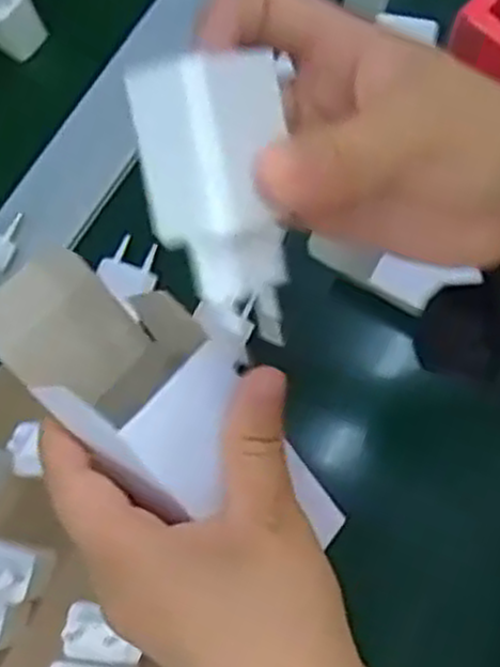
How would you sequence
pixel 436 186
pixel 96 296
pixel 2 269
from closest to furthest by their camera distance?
pixel 436 186, pixel 96 296, pixel 2 269

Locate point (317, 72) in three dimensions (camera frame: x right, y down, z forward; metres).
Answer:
(0.021, -0.080, 0.260)

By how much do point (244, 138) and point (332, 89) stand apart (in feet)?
0.17

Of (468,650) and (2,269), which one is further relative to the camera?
(2,269)

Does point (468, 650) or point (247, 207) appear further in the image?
point (468, 650)

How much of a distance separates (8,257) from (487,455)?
0.30 m

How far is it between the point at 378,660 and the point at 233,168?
331 millimetres

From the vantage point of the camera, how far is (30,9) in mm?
537

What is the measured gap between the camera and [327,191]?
0.757 ft

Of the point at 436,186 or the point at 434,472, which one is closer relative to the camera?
the point at 436,186

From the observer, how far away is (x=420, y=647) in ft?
1.48

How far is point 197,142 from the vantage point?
0.21 m

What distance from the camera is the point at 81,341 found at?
0.892 feet

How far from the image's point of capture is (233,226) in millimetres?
219

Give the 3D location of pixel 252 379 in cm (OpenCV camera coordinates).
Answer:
(0.1, 1.4, 25.6)

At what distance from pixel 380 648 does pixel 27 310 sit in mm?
298

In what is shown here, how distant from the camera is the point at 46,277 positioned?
26.7cm

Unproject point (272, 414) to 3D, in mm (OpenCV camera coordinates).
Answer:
(7, 25, 257)

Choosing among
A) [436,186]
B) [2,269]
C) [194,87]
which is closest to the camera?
[194,87]

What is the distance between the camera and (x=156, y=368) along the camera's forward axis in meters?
0.29

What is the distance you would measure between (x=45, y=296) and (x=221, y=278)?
69 millimetres

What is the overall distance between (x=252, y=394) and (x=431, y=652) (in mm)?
270

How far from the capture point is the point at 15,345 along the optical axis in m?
0.26
